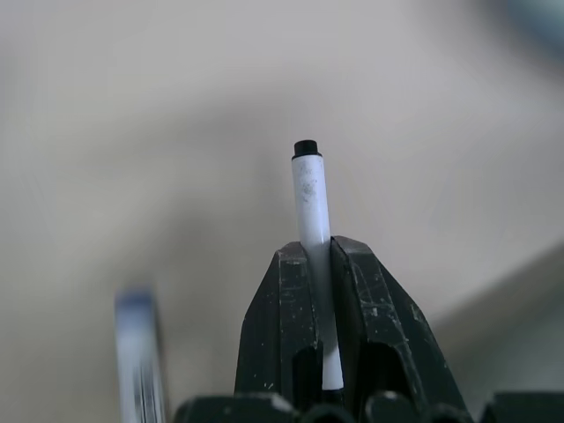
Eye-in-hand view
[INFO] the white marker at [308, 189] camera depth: 97mm
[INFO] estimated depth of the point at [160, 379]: 126mm
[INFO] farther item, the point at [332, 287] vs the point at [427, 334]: the point at [332, 287]
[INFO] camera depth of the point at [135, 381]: 118mm
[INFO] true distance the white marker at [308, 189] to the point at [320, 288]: 27mm
